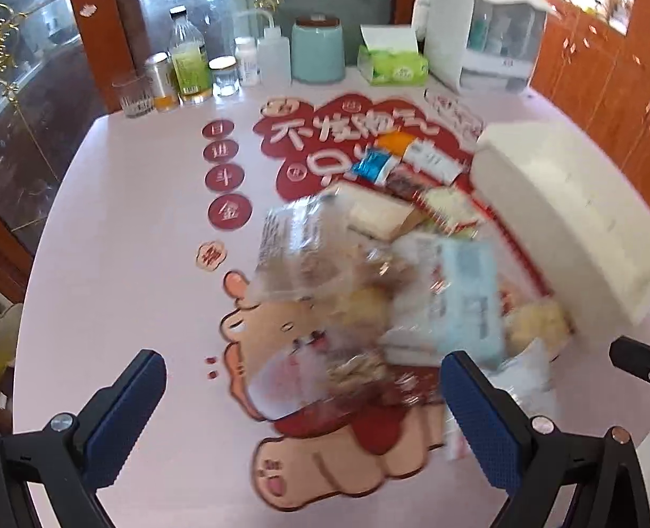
Q: The surface at (546, 79) or the surface at (379, 438): which one is farther away from the camera?
A: the surface at (546, 79)
Q: I'd like to know the distance between the surface at (379, 438) and the surface at (447, 304). Use centimeters.
A: 13.2 centimeters
Q: Which has more distance from the camera: the surface at (447, 304) or the surface at (376, 444)?
A: the surface at (447, 304)
